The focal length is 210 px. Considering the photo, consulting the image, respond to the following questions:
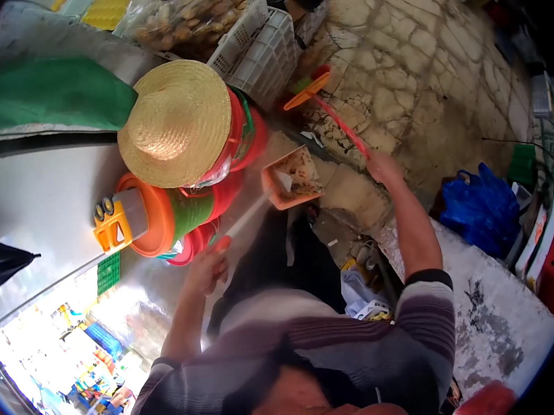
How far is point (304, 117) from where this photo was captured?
1.124 metres

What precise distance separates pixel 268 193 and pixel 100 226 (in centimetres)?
66.9

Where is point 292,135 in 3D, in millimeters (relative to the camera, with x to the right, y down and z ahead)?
(87, -378, 1077)

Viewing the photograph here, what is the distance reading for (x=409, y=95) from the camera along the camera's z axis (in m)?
1.026

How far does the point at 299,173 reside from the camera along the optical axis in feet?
3.438

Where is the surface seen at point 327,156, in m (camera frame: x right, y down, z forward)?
(0.267, -0.262, 1.062)

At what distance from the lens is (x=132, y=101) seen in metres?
0.382

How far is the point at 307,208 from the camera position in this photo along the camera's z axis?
50.25 inches

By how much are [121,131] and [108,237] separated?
355 millimetres

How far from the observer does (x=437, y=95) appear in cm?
98.0

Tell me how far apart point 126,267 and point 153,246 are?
5.086ft

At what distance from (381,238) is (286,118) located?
836mm

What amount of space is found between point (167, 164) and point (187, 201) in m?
0.222

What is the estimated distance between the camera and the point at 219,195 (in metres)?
0.911

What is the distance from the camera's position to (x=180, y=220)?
2.108 feet

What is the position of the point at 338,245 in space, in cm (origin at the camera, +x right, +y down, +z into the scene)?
(41.2, 25.6, 136.1)

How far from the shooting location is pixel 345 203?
112.3 centimetres
